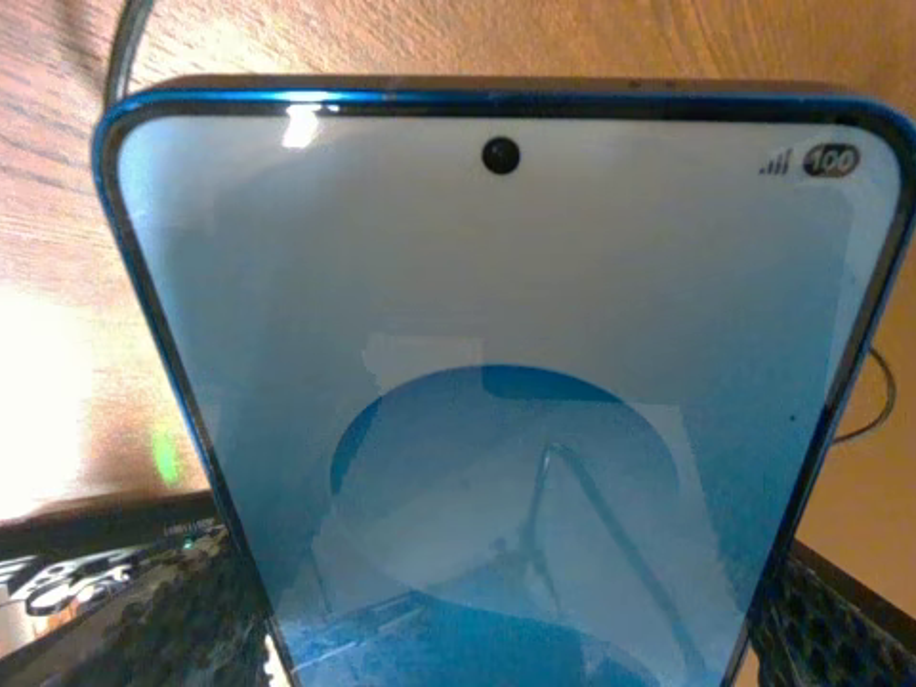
Seen from the camera, the phone at pixel (512, 292) lies at a depth of 63 millimeters.
Looking through the wrist camera, the vertical separation between the gripper's forward line and the phone at pixel (512, 292) is 49 millimeters up.
